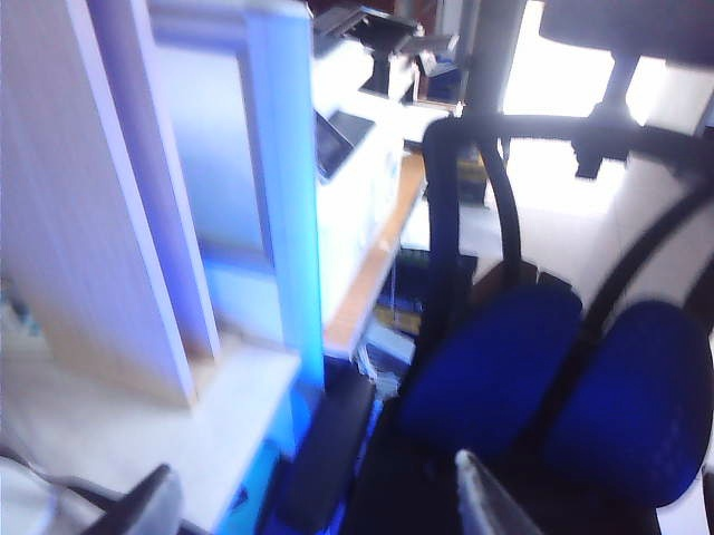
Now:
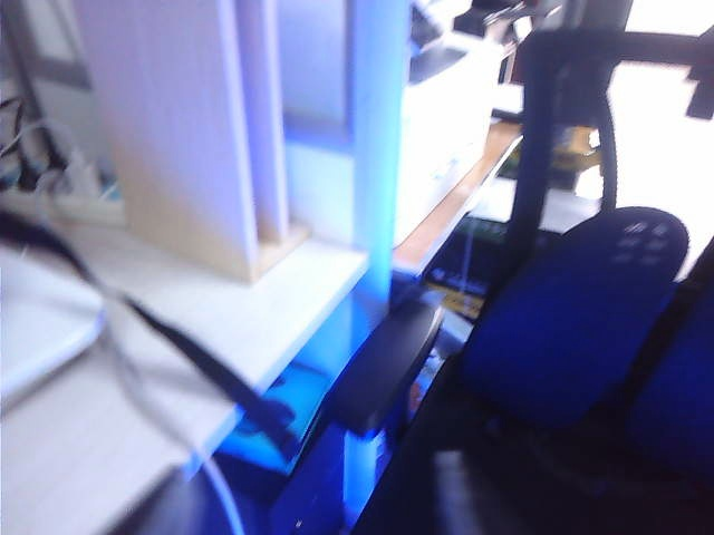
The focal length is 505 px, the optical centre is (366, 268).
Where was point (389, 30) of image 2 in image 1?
[297, 185]
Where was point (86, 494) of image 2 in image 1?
out of view
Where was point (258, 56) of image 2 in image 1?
[171, 220]
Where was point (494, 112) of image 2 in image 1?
[404, 143]
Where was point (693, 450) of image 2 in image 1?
[596, 476]
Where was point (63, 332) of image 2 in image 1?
[20, 527]
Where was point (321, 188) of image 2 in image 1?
[248, 300]
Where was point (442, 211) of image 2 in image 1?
[365, 274]
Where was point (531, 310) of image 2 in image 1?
[452, 377]
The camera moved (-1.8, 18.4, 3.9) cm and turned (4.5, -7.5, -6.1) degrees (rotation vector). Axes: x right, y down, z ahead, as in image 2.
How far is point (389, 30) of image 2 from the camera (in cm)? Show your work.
Match in image 1: (297, 185)
Lens distortion: small
With the camera's turn undone = (297, 185) rotated by (-4.5, 7.5, 6.1) degrees = (371, 223)
Parallax in y = 223 - 30 = 193 px
Pixels from centre = 223 - 268 = -45 px
Depth = (focal length × move down - pixels from centre × move ahead) / parallax = (505 × 18.4 - (-45) × 3.9) / 193 = (9292 - (-175.5)) / 193 = 9467.5 / 193 = 49.1 cm
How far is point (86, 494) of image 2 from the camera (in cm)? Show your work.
Match in image 1: out of view, so can't triangulate
Depth ≈ 37.8 cm
